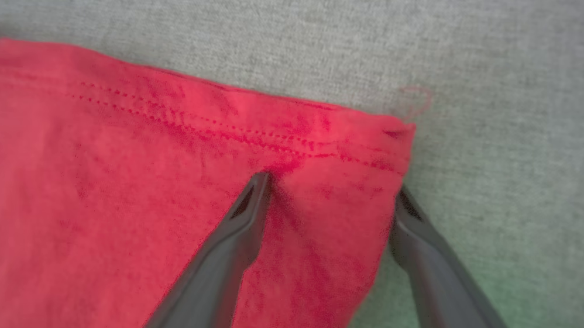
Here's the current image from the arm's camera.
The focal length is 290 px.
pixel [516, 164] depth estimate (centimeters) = 9
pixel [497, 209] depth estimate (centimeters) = 9
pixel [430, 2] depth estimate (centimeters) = 10
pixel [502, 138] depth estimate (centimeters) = 9
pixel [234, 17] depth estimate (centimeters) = 12
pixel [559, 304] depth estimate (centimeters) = 9
